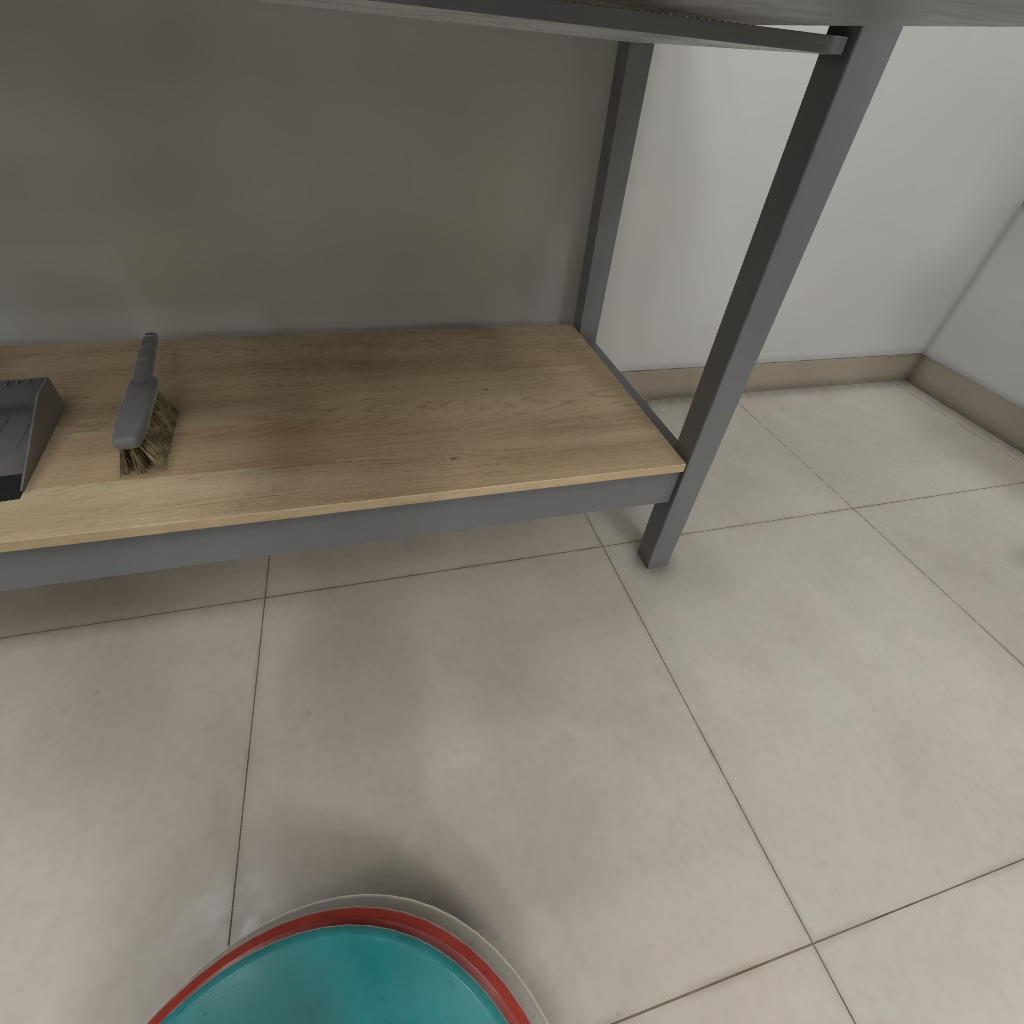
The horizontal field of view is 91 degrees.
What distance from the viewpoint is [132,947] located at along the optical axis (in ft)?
1.652

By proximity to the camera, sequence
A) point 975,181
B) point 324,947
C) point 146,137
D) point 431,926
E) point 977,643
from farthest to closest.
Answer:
point 975,181 → point 977,643 → point 146,137 → point 431,926 → point 324,947

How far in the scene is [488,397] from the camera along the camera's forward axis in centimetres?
85.7

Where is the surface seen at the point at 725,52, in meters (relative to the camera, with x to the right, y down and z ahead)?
(0.382, -0.821, 0.895)

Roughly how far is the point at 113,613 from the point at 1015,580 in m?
1.615

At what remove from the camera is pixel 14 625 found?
29.50 inches

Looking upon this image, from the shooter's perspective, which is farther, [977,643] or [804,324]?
[804,324]

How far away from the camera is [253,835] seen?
1.903 ft

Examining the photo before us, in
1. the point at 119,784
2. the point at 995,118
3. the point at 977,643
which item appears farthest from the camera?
the point at 995,118

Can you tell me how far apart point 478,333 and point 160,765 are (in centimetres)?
88.4

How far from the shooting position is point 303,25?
739mm

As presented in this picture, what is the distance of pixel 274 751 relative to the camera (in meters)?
0.648

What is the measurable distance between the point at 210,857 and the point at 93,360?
796 millimetres

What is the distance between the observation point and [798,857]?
606mm

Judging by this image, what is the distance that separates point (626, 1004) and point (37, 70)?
1.373 m

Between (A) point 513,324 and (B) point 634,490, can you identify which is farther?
(A) point 513,324

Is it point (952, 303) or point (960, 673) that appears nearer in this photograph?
point (960, 673)

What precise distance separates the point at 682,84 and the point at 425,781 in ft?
4.026

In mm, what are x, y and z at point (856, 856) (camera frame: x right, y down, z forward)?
(421, 421, 611)

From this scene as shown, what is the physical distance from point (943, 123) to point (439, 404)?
1269 mm

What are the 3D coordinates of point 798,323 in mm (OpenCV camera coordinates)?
(771, -507, 1347)

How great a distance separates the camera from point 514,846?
592 millimetres

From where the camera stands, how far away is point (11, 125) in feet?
2.399
